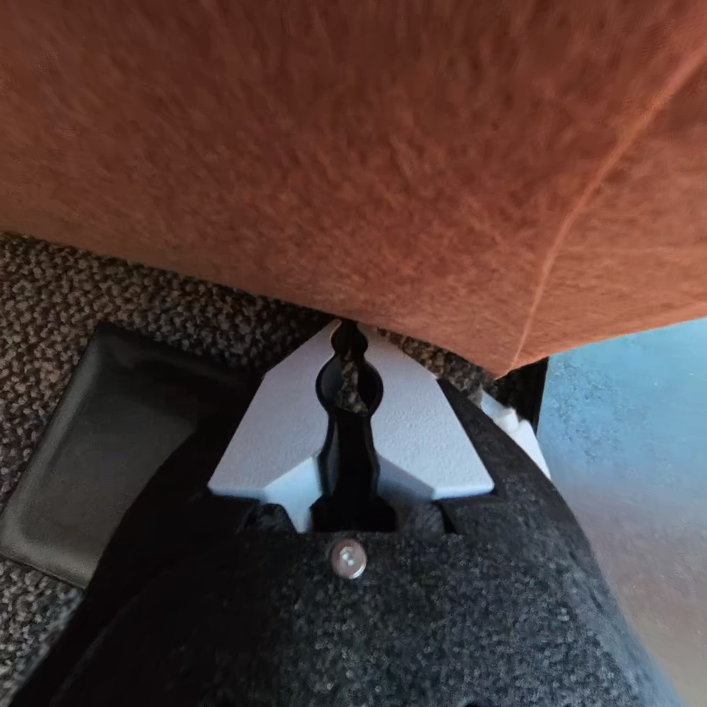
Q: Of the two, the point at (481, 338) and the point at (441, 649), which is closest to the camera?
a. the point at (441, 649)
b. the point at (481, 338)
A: a
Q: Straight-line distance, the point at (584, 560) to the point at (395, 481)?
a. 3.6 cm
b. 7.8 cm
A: a
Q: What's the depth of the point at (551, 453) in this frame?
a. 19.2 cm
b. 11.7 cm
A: b
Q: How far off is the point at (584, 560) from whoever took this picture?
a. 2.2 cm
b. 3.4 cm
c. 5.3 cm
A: c
